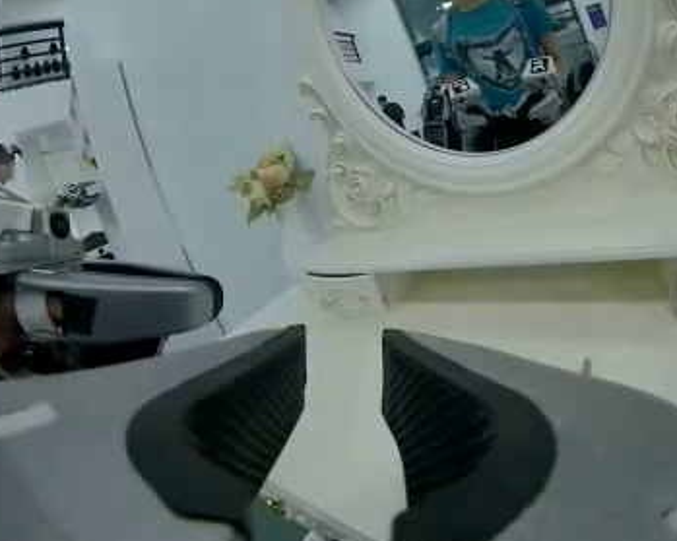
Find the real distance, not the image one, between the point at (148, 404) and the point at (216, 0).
884 millimeters

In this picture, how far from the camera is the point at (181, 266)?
1451 millimeters

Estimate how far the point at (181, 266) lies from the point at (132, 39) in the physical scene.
1132 millimeters

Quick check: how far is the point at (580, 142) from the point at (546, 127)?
66 millimeters

